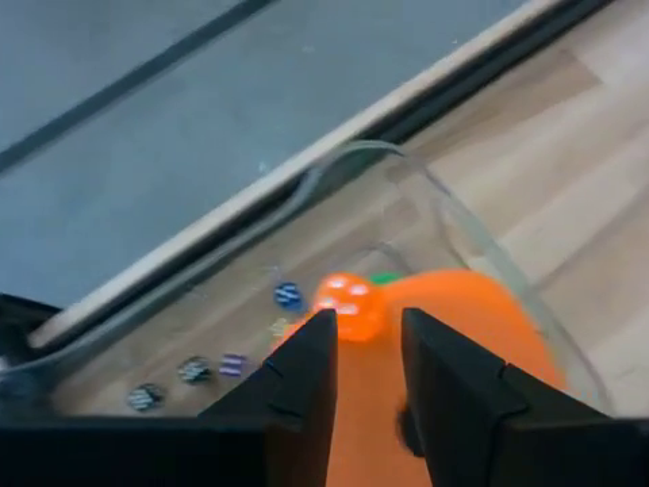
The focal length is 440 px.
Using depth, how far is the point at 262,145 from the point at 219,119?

17 centimetres or so.

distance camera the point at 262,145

130 centimetres.

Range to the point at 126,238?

127 centimetres, roughly.

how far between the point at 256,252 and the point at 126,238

roughly 109 centimetres

